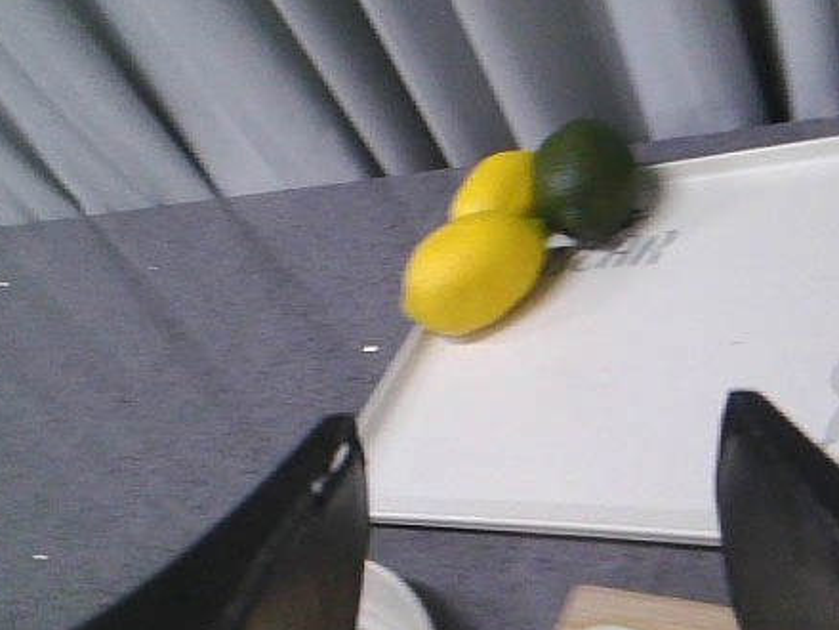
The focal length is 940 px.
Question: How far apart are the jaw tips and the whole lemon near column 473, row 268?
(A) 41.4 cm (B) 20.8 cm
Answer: (A) 41.4 cm

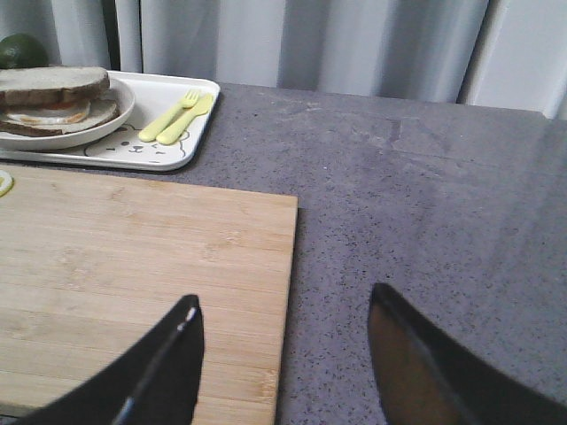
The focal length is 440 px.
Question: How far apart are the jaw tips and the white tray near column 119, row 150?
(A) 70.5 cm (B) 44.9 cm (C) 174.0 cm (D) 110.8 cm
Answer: (B) 44.9 cm

